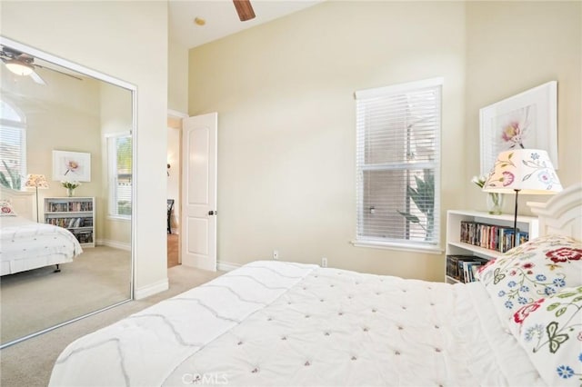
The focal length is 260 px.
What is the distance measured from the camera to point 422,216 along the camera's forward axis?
108 inches

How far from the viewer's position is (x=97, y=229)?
8.40 ft

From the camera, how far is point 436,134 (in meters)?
2.67

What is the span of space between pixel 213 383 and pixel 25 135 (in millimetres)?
2482

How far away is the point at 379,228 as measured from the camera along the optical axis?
2.94 metres

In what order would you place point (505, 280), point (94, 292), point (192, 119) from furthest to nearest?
point (192, 119) > point (94, 292) > point (505, 280)

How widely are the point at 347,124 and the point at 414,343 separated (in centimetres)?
249

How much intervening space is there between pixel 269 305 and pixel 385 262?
6.32ft

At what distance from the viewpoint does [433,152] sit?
8.83 feet

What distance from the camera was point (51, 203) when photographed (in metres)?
2.23

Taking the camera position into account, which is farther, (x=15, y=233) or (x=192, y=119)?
(x=192, y=119)

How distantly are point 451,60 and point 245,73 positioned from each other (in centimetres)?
253

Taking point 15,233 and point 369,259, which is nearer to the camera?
point 15,233

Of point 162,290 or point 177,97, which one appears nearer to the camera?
point 162,290

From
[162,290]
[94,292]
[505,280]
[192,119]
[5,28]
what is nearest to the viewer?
[505,280]

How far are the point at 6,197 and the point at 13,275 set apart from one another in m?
0.63

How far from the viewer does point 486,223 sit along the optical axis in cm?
229

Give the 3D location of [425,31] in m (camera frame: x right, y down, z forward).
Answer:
(1.38, -1.66, 2.67)

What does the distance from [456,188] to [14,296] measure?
3939mm

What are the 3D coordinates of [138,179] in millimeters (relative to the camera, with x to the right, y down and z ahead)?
(-1641, -152, 2807)

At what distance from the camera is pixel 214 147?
3770 millimetres

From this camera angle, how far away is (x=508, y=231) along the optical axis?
196 centimetres

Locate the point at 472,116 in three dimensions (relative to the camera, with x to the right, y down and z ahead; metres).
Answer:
(1.74, -0.74, 2.50)
